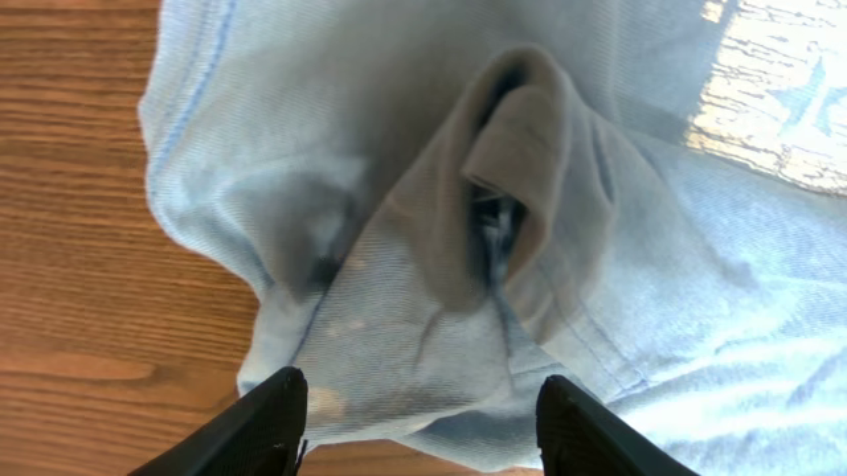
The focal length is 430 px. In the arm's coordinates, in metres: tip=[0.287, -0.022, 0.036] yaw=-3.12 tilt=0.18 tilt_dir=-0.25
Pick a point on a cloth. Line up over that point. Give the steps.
Cloth: pixel (346, 114)
Where the gripper would land: (438, 324)
Error right in the image ≈ -0.028 m
Error up in the image ≈ 0.053 m
Image right, in the arm's axes = (cos(yaw), sin(yaw)) = (cos(-3.12), sin(-3.12)) = (-1.000, -0.022)
Image up, in the arm's axes = (-sin(yaw), cos(yaw)) = (0.022, -1.000)
Move = error right × image right + error up × image up = -0.028 × (-1.000, -0.022) + 0.053 × (0.022, -1.000) = (0.029, -0.052) m
Goal = tip + move = (0.287, -0.022) + (0.029, -0.052) = (0.316, -0.074) m
Length of the move = √(0.029² + (-0.052)²) = 0.060 m
Already lined up (within 0.02 m)? 0.060 ≥ 0.02, so no
